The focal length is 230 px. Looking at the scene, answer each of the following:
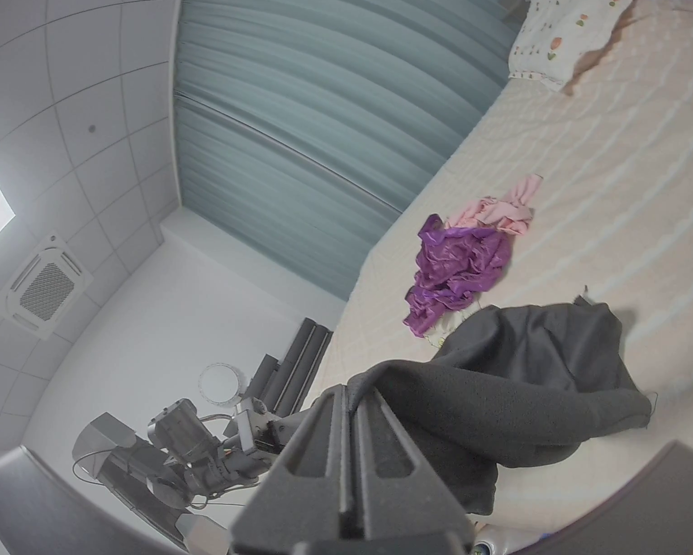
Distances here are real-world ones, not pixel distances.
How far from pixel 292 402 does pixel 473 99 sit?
3103 millimetres

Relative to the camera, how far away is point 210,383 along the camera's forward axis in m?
2.408

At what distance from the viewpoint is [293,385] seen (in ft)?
8.147

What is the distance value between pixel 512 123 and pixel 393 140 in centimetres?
101.8

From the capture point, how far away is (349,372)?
35.55 inches

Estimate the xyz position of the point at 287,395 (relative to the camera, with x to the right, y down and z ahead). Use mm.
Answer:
(-641, 1305, 2402)

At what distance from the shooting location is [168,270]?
2.771 metres

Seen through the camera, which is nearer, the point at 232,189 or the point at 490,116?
the point at 490,116

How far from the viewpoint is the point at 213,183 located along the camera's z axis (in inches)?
92.99

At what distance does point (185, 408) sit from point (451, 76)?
1806mm

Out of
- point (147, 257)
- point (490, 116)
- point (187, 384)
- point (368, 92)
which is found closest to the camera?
point (490, 116)

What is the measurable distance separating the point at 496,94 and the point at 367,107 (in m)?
0.852

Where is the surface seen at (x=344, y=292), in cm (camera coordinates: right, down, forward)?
(-2.7, 20.1, 308.9)

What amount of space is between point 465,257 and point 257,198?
2344mm

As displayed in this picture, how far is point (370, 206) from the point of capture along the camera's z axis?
77.84 inches

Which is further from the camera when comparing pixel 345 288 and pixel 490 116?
pixel 345 288

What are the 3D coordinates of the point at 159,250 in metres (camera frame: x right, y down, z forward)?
(-2.730, -0.364, 2.824)

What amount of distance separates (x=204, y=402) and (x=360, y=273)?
93.30 inches

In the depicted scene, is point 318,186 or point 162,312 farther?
point 162,312

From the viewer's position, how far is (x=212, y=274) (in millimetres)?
2999

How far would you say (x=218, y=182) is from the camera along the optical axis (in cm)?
233.4

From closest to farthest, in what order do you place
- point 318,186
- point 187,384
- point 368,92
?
point 368,92, point 318,186, point 187,384

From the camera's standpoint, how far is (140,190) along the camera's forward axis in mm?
1995
